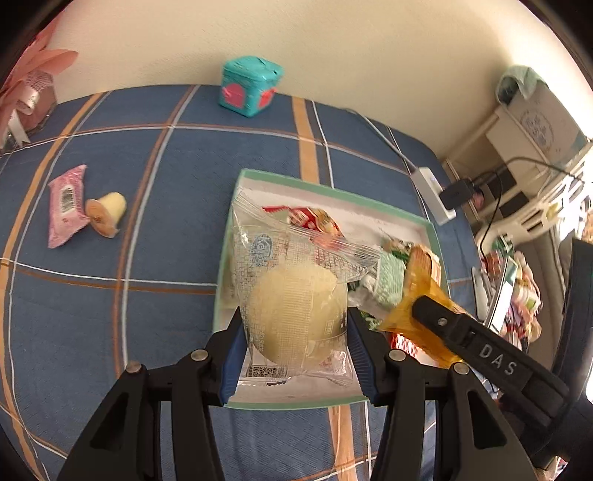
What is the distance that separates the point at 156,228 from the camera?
20.6cm

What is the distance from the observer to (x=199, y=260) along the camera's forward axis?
0.691 feet

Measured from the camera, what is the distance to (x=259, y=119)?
0.319m

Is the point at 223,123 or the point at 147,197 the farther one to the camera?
the point at 223,123

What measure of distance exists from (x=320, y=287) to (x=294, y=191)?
184 millimetres

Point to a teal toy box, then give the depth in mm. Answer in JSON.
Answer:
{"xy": [250, 85], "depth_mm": 260}

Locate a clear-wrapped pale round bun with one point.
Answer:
(297, 315)

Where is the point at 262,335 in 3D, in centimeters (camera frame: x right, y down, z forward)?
(-1.4, 3.6, 9.6)

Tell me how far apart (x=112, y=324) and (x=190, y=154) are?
0.221 metres

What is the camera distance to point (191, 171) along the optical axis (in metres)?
0.242

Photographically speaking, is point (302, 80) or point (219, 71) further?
point (302, 80)

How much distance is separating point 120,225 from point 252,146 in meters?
0.200

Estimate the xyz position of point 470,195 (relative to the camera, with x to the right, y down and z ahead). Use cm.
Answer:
(30.9, -10.3, 30.3)

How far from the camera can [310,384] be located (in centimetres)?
19.7

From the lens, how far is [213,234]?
225 mm

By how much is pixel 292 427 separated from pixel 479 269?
0.450 meters

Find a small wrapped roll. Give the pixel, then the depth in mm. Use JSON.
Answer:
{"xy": [108, 213], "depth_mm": 163}

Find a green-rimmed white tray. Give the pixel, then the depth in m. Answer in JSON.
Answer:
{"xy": [334, 198], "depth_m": 0.277}

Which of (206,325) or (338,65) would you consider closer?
(206,325)

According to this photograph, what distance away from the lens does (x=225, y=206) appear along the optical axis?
0.241 metres

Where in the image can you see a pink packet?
(67,205)

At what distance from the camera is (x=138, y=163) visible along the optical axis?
22.2 cm
